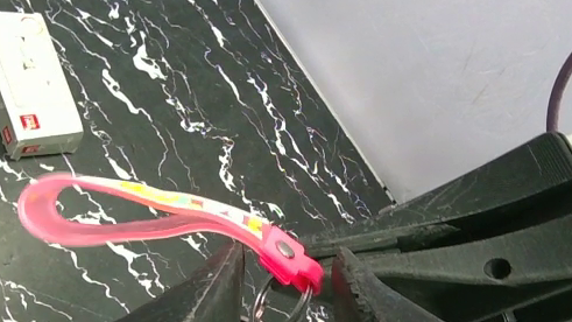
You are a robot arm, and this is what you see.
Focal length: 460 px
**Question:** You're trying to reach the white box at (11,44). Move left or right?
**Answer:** left

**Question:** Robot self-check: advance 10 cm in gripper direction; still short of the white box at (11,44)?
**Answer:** yes

